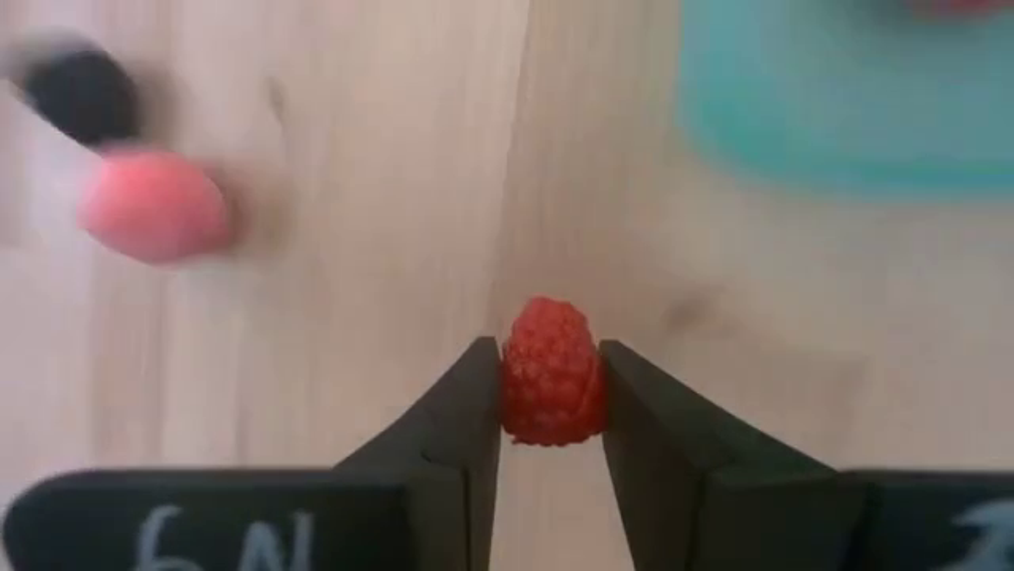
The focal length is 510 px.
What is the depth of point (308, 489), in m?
0.034
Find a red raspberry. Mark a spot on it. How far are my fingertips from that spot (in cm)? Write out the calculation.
Where the fingertips would meet: at (555, 368), depth ≈ 10.9 cm
Red raspberry: at (555, 386), depth ≈ 9.2 cm
Forward = object depth − fingertip depth = 9.2 − 10.9 = -1.7 cm
Right of the fingertips ≈ -0.2 cm
Down from the fingertips ≈ 0.0 cm
Total distance = √(forward² + right² + down²) = √((-1.7)² + (-0.2)² + 0.0²) = 1.7 cm
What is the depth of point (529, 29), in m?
0.125
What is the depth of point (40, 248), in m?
0.147
